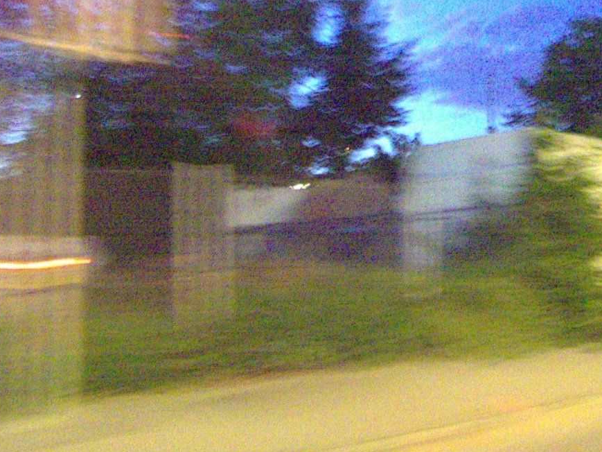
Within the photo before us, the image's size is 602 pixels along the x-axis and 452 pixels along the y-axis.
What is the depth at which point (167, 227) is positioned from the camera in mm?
16822

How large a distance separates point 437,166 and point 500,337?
3.85m

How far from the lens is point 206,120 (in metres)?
16.0

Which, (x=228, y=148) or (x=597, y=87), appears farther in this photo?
(x=597, y=87)

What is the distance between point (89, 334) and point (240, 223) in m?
11.7

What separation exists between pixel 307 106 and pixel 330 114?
1361 mm

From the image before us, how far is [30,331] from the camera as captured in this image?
5.29 metres

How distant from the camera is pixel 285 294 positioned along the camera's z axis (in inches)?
262

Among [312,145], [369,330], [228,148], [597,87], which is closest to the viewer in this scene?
[369,330]

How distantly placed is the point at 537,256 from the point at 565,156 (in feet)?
4.36

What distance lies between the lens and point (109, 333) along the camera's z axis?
5683 millimetres

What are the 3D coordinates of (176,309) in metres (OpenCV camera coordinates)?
(-1.08, 0.71, 6.11)

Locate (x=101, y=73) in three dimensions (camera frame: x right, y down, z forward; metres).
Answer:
(-4.65, -3.45, 16.53)

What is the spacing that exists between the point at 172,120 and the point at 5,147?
140 inches

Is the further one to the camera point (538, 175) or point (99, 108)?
point (99, 108)

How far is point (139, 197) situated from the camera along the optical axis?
1756 centimetres

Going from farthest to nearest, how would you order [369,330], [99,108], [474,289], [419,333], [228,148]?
[228,148] > [99,108] > [474,289] > [419,333] > [369,330]

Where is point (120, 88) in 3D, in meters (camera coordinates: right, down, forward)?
(-4.27, -3.14, 16.69)

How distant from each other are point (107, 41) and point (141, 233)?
12793 mm

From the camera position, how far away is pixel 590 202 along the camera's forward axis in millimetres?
8575

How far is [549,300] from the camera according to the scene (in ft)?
27.5

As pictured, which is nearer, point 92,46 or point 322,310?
point 92,46

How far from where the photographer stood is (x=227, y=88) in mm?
14876
